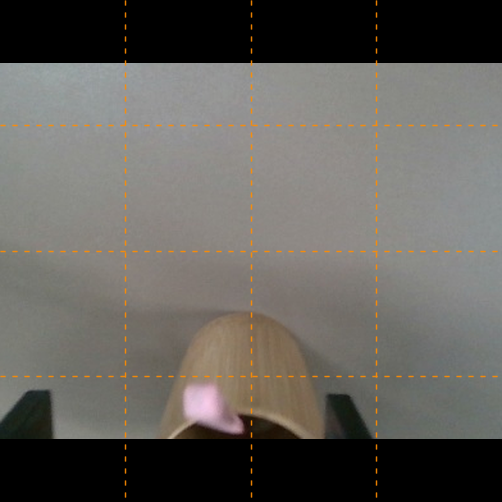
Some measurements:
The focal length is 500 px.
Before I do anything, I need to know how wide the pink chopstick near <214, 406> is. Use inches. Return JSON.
{"value_in": 0.6}
